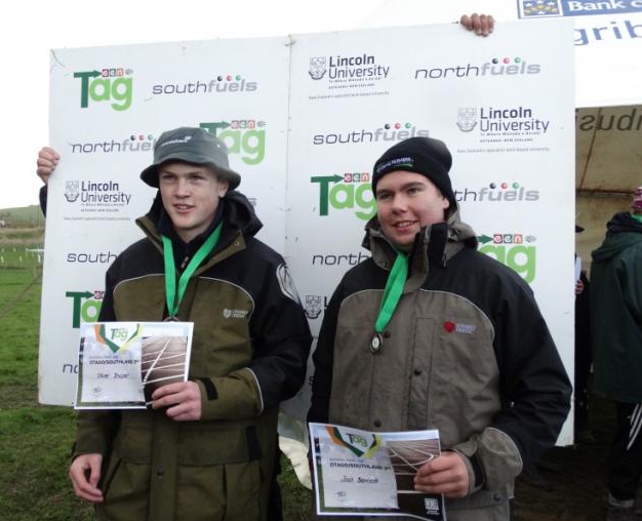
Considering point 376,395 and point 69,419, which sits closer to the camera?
point 376,395

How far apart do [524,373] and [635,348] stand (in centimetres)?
211

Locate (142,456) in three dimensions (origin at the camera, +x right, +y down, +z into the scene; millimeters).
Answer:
(-639, 701, 1998)

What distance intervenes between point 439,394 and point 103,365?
1175 millimetres

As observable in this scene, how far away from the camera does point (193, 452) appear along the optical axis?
1.98 meters

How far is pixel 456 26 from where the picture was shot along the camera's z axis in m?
2.71

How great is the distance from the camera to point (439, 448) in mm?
1597

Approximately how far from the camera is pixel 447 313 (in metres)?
1.75

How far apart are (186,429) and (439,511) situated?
0.91m

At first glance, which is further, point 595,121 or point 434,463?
point 595,121

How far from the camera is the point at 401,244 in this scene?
6.13 feet

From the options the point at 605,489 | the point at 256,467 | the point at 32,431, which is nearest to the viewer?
the point at 256,467

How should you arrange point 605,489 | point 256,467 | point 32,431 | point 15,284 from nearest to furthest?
point 256,467 < point 605,489 < point 32,431 < point 15,284

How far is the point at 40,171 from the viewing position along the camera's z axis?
125 inches

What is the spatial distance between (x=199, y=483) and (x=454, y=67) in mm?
2155

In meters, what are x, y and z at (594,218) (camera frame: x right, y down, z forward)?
(3.19, -0.49, 6.54)

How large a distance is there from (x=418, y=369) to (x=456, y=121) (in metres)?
1.45

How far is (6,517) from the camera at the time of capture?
3758 mm

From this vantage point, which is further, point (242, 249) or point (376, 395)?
point (242, 249)

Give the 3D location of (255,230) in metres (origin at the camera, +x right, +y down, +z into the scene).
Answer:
(-0.26, -0.12, 2.25)

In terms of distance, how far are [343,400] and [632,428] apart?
2465 millimetres

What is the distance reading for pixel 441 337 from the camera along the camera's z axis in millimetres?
1734

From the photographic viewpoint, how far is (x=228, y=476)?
198 centimetres
